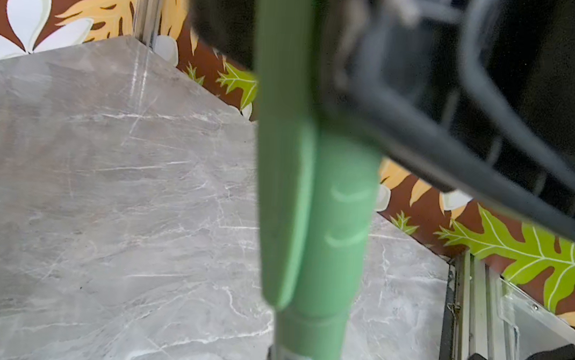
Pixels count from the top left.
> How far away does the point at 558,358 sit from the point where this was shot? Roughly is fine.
327 millimetres.
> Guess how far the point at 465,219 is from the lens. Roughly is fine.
629 millimetres.
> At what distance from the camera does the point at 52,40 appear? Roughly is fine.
579 millimetres.
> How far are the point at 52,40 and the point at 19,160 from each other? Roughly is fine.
255 millimetres.
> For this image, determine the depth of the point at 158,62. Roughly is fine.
672 millimetres.
